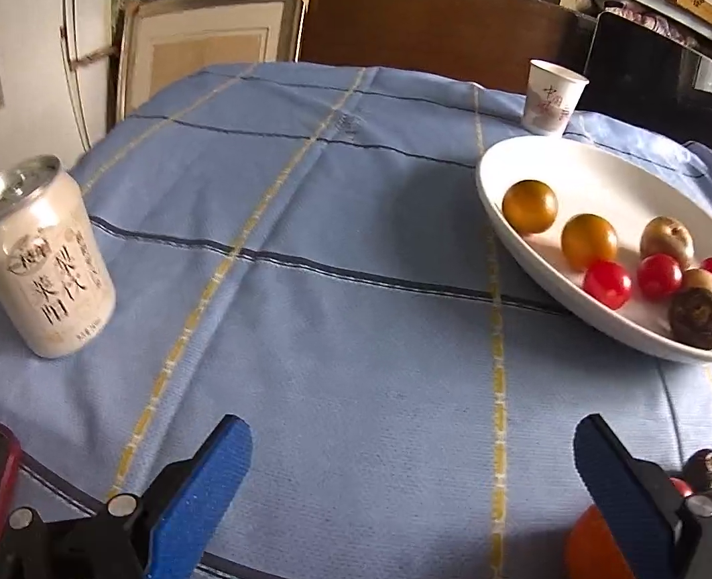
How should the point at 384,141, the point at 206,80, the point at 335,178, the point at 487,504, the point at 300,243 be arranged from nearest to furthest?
the point at 487,504, the point at 300,243, the point at 335,178, the point at 384,141, the point at 206,80

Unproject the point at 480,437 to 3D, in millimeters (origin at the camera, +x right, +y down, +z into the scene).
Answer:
(54, 66, 168)

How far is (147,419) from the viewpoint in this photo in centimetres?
16.5

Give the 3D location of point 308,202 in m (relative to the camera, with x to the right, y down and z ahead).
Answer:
(-0.034, -0.061, 0.286)

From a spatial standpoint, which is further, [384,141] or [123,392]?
[384,141]

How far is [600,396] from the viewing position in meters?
0.183

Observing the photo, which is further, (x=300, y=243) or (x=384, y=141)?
(x=384, y=141)

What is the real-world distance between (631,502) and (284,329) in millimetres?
172

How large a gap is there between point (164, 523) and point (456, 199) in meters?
0.288

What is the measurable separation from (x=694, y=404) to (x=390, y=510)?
0.628ft

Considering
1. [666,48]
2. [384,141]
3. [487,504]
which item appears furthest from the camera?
[666,48]

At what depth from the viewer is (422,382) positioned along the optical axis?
0.189 meters

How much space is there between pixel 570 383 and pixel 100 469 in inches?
9.15

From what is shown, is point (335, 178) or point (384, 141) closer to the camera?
point (335, 178)

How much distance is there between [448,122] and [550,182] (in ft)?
0.501

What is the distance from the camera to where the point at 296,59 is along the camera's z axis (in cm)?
111.7

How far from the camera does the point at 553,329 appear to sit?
0.704ft

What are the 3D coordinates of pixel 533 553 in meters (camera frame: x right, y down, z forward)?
(0.068, 0.106, 0.129)

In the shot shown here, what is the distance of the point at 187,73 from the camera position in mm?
1126

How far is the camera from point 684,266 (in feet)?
0.727

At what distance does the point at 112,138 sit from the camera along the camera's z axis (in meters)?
0.340

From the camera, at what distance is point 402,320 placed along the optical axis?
0.214 meters

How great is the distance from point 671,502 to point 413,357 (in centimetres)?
14.5
